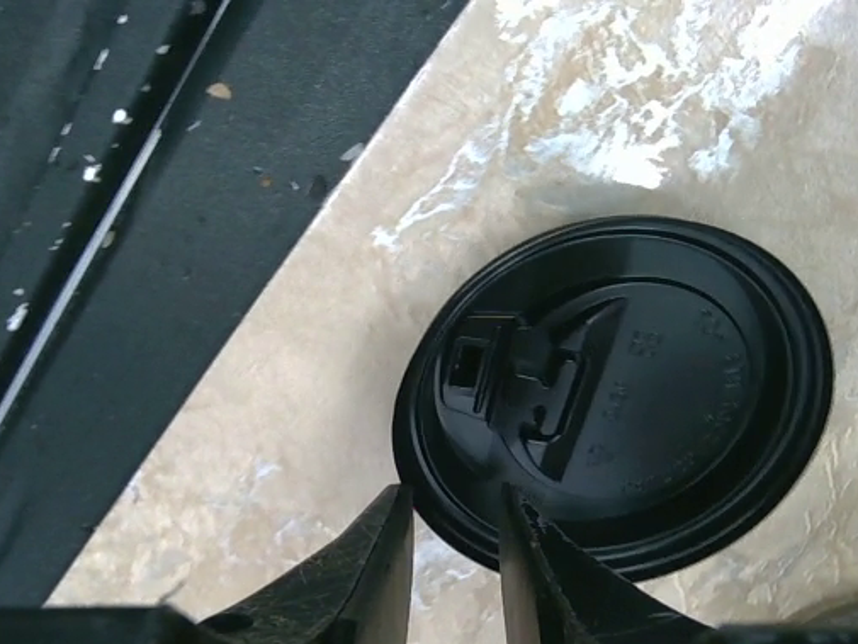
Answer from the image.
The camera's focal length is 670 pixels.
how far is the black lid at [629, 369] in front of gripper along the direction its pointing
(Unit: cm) Roughly 2.3 cm.
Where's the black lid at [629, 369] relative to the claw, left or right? Right.
